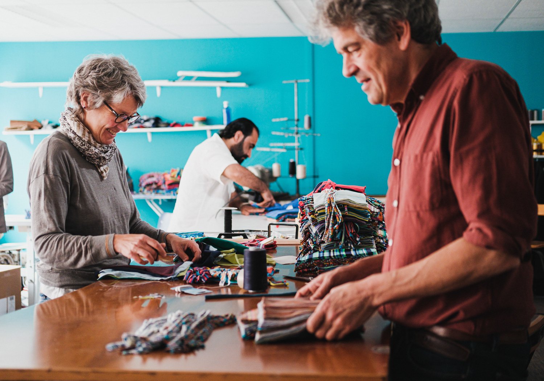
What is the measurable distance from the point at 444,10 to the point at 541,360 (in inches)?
141

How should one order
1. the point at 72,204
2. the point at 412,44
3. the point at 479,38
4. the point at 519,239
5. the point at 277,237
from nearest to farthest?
the point at 519,239 < the point at 412,44 < the point at 72,204 < the point at 277,237 < the point at 479,38

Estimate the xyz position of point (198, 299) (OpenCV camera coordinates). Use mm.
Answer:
(-229, 341, 1538)

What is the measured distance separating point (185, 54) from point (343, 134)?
2.30 meters

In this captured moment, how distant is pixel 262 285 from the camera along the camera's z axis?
5.29 ft

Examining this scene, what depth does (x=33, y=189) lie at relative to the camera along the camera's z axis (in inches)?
69.3

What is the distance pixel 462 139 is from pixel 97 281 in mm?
1349

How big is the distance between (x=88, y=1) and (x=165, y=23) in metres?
1.01

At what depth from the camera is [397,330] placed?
1160 mm

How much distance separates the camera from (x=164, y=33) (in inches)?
242

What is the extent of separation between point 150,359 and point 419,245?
63 cm

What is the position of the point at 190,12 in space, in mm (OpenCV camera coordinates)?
(-861, -1878, 5160)

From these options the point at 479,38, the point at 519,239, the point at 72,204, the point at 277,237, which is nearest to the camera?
the point at 519,239

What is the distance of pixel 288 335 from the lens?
1.10 metres

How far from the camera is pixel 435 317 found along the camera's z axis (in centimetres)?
107

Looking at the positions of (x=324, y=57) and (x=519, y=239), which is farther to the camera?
(x=324, y=57)

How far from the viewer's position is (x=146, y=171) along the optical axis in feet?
21.4

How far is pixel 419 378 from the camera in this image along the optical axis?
1.13m

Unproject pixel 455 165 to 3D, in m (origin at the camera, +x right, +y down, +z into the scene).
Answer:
(0.37, -0.05, 0.99)

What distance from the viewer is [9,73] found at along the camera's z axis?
6.64 m

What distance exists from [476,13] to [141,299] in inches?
198
